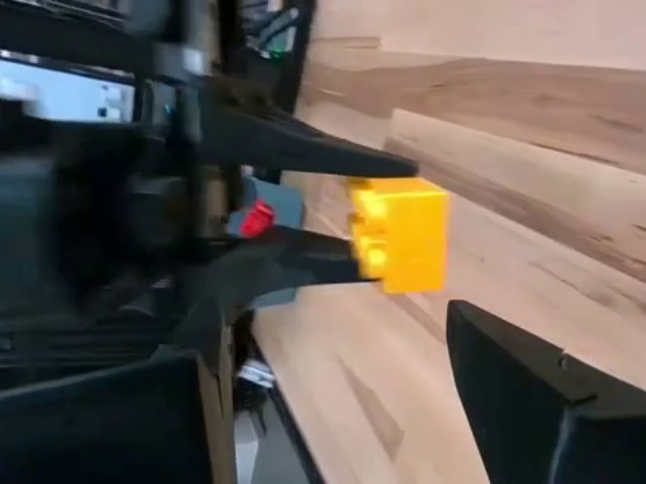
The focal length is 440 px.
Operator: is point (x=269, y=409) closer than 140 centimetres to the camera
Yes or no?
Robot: Yes
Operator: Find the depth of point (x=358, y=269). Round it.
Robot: Point (x=358, y=269) has a depth from the camera of 17 centimetres.
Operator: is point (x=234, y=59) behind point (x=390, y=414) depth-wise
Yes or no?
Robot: No
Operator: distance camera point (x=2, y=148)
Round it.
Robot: The camera sees point (x=2, y=148) at a depth of 12 centimetres.
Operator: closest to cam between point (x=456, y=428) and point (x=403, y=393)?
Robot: Between point (x=456, y=428) and point (x=403, y=393), the one that comes first in depth is point (x=456, y=428).
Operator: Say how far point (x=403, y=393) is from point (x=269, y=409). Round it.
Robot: A string stretched from point (x=403, y=393) to point (x=269, y=409) would measure 29 centimetres.
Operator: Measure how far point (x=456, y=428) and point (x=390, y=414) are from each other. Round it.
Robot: From point (x=456, y=428) to point (x=390, y=414) it is 7 centimetres.
